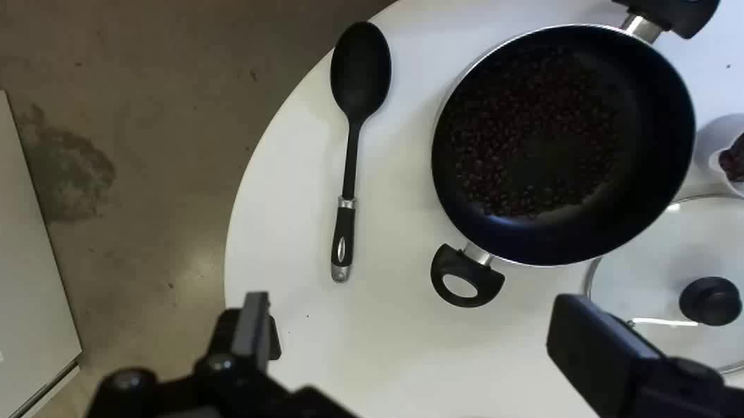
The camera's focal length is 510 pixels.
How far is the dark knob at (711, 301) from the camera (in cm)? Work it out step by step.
True size ≈ 5.6 cm
Opposite edges: (711, 277), (711, 325)
Size in the image = 325 - 277 = 48 px
Distance = focal length × true size / size in the image = 510 × 5.6 / 48 = 59.5 cm
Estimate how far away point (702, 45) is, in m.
0.55
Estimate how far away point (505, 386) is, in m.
0.75
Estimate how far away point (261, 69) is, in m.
1.46
